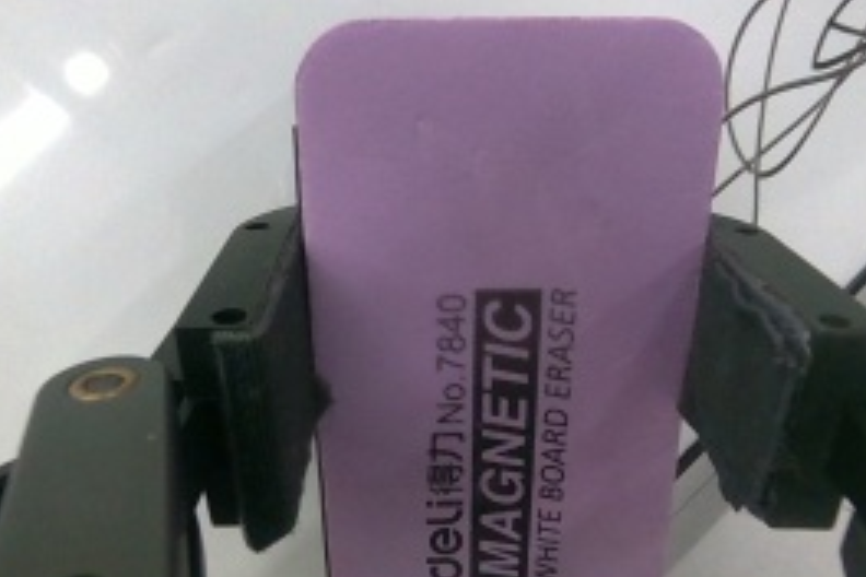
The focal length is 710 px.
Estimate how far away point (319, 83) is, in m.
0.083
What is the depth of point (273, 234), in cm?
9.6
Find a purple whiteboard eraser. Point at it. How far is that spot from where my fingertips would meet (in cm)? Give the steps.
Where the fingertips would meet: at (481, 300), depth: about 10.8 cm
Purple whiteboard eraser: at (510, 139), depth: about 8.4 cm
Ahead = object depth - fingertip depth = 8.4 - 10.8 = -2.4 cm
Right of the fingertips: about 0.2 cm
Down from the fingertips: about -1.8 cm
Total distance = sqrt(ahead^2 + right^2 + down^2) = sqrt((-2.4)^2 + 0.2^2 + (-1.8)^2) = 3.0 cm
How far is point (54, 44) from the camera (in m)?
0.111
